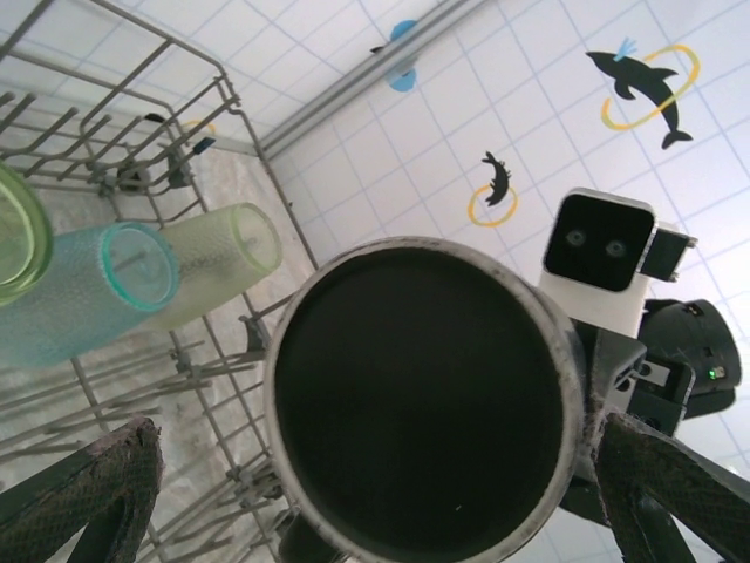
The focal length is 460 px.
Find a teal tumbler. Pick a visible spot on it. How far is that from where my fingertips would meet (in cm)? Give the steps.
Where the fingertips would meet: pixel (380, 441), depth ≈ 9.6 cm
Teal tumbler: pixel (110, 276), depth ≈ 24.1 cm
Ahead = object depth - fingertip depth = 24.1 - 9.6 = 14.5 cm
Right of the fingertips ≈ -14.1 cm
Down from the fingertips ≈ -3.7 cm
Straight-line distance = sqrt(ahead^2 + right^2 + down^2) = sqrt(14.5^2 + (-14.1)^2 + (-3.7)^2) = 20.6 cm
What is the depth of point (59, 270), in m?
0.243
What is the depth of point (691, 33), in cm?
62.5
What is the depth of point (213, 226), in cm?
33.2
